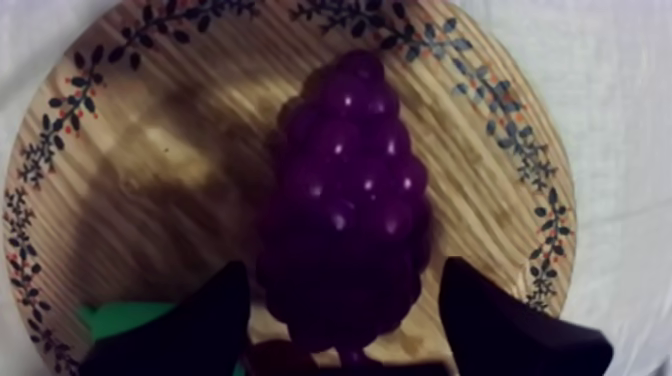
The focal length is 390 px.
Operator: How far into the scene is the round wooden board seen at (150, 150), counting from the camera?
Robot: Approximately 6.4 inches.
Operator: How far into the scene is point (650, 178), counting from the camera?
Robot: Approximately 7.9 inches.
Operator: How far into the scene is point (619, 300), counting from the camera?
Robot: Approximately 8.7 inches.
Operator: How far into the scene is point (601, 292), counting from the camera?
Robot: Approximately 8.5 inches.
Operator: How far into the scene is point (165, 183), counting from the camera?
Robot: Approximately 6.6 inches.
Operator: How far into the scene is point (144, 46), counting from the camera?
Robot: Approximately 5.8 inches.
